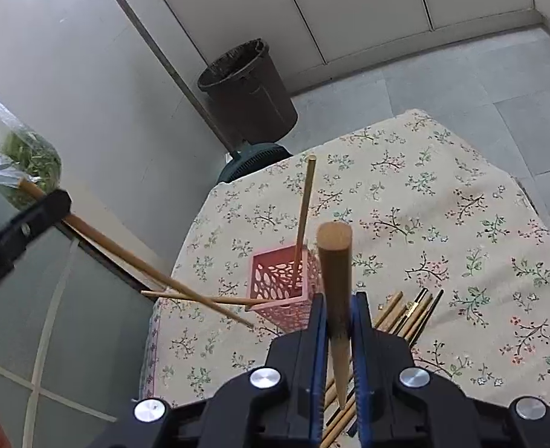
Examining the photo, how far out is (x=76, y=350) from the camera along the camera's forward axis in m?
0.505

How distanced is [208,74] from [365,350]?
1258 millimetres

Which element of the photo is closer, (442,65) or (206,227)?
(206,227)

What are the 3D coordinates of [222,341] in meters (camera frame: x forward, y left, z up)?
(0.527, 0.081, -0.171)

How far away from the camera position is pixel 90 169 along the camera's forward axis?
74.7cm

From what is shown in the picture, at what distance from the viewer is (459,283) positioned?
39.3 centimetres

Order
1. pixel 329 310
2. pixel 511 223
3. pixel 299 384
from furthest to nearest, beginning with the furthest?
pixel 511 223, pixel 329 310, pixel 299 384

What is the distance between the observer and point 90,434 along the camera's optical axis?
45.2 centimetres

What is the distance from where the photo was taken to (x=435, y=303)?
39.5cm

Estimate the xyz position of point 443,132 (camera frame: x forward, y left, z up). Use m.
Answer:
(0.553, -0.272, 0.151)

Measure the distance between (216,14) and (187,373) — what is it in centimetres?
111.8

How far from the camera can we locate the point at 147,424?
69mm

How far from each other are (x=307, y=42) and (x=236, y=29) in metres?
0.257

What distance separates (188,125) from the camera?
3.700ft

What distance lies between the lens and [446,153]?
51.7 centimetres

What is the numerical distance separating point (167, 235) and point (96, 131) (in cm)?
32.1

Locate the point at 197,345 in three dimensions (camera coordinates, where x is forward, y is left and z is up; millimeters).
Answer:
(544, 123, -185)

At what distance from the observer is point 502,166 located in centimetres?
75.0

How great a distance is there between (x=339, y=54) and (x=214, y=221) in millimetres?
862

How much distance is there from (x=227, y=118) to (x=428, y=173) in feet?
2.732

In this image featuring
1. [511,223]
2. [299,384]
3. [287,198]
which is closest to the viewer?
[299,384]

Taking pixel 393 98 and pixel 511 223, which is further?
pixel 393 98
